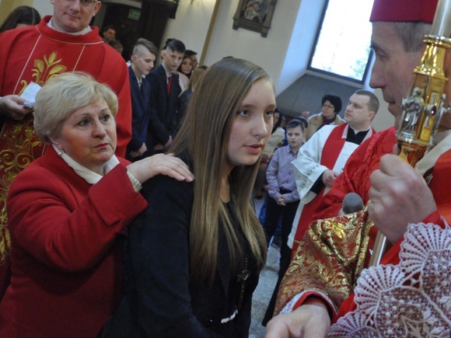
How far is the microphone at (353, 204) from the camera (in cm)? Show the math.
Opposite edges: (341, 204), (363, 204)
Actual span parallel to the image plane ≈ 8.2 cm
Span in pixels = 363 - 341 = 22 px
Focal length ≈ 640 px
Distance from the camera = focal length * actual span / span in pixels = 640 * 8.2 / 22 = 238.5 cm
